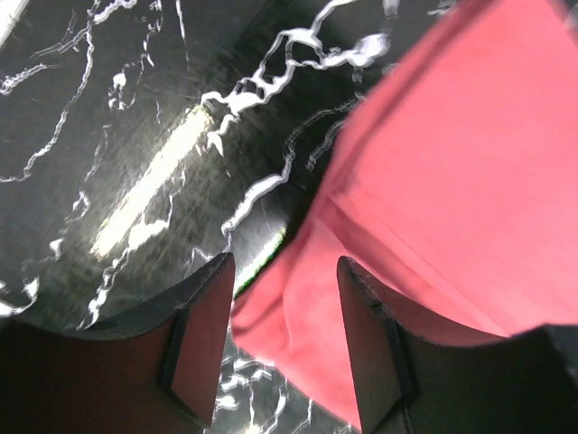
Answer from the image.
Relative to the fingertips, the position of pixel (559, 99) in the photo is higher.
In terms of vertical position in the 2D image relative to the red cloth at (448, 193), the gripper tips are further down.
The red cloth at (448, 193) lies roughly 4.8 in from the fingertips.
